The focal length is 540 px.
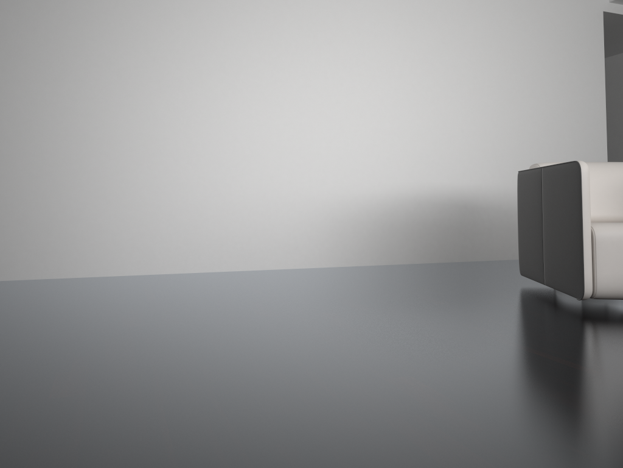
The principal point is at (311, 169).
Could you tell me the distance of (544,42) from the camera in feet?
15.5

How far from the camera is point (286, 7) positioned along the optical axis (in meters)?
3.89

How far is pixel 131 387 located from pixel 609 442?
108cm

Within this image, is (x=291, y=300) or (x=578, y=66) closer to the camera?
(x=291, y=300)

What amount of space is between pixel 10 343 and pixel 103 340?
0.29 m

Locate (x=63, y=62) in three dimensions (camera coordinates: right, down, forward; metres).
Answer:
(-1.55, -0.67, 3.35)

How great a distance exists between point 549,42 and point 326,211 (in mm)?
2599

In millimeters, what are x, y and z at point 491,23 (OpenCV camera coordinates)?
(1522, -1235, 4535)

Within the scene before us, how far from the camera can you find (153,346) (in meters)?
1.74

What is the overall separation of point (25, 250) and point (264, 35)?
2.08m

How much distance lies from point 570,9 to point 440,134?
185 cm

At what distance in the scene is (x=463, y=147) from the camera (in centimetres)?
436

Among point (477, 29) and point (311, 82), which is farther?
point (477, 29)

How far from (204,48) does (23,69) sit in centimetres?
112

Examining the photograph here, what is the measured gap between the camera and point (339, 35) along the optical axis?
403cm

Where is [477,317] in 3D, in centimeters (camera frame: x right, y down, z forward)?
(68, 61, 221)

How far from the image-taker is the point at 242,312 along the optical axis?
228 cm

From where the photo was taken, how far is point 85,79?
339cm

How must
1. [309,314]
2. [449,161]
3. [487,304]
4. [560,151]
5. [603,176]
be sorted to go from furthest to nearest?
[560,151]
[449,161]
[603,176]
[487,304]
[309,314]

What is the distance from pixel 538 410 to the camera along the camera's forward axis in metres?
1.21

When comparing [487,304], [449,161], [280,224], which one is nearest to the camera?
[487,304]

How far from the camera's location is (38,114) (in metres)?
3.28

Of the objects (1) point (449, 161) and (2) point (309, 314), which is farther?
(1) point (449, 161)
